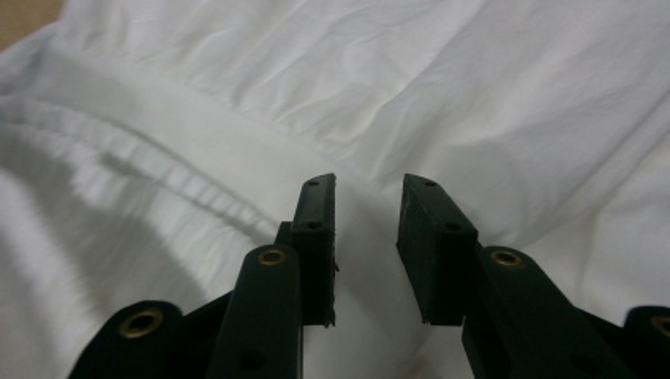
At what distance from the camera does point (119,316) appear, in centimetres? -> 6.1 cm.
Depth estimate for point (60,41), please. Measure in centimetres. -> 30.1 cm.
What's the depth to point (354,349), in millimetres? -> 137 mm.
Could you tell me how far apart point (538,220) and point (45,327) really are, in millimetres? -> 236 mm.
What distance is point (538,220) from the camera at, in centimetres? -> 15.0 cm.
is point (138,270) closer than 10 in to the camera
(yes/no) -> Yes.
